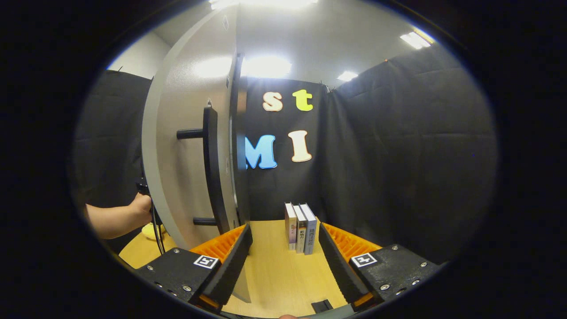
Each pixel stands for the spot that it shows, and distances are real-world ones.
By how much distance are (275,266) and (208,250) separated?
536 mm

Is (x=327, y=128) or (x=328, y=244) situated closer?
(x=328, y=244)

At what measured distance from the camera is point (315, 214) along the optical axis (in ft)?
3.384

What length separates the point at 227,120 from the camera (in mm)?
366

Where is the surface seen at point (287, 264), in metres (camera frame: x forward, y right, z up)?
(0.440, 0.014, -0.483)

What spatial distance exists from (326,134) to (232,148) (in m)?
0.912

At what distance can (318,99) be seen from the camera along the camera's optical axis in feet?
4.048

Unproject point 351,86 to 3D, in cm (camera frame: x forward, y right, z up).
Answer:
(95.0, 57.9, 75.1)

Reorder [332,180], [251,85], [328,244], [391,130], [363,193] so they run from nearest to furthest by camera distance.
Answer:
[328,244] < [391,130] < [363,193] < [332,180] < [251,85]

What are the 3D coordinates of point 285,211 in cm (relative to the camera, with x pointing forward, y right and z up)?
(60.0, 0.5, -24.7)

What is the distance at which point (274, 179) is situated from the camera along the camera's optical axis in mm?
1018

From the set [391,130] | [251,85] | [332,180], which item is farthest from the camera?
[251,85]

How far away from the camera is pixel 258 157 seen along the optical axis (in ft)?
3.431

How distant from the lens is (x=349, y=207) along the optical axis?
0.856 metres

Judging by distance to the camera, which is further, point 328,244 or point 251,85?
point 251,85

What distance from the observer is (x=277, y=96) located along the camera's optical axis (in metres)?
1.221

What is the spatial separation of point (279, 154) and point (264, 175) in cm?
21.1

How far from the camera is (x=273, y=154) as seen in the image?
1067mm

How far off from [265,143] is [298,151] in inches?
10.78

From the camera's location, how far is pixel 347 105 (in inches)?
39.53

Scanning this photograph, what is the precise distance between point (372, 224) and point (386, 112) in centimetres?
81.6

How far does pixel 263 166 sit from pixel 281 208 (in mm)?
373

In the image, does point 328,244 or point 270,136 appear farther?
point 270,136
